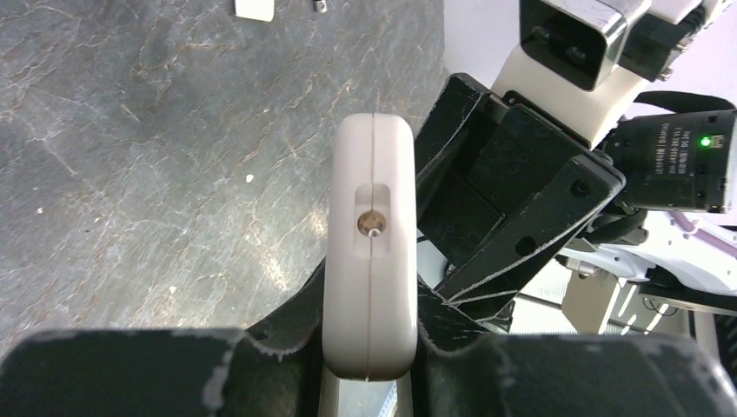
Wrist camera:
The spot at (501, 142) appears at a camera distance of 0.19 m.
In camera coordinates, the spot at (175, 163) has a depth of 0.24 m.
The estimated depth of the spot at (482, 234) from the camera is 0.21 m.
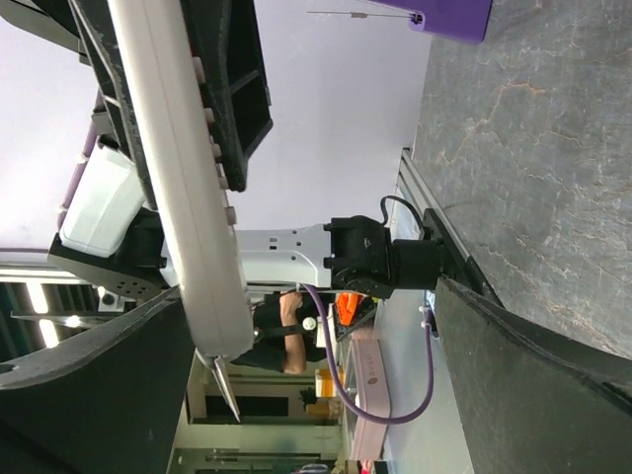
The spot at (495, 311) appears at a camera distance of 0.11 m.
In camera coordinates, the spot at (458, 180) has a depth of 0.51 m.
The estimated depth of the spot at (363, 31) from the camera is 0.67 m.
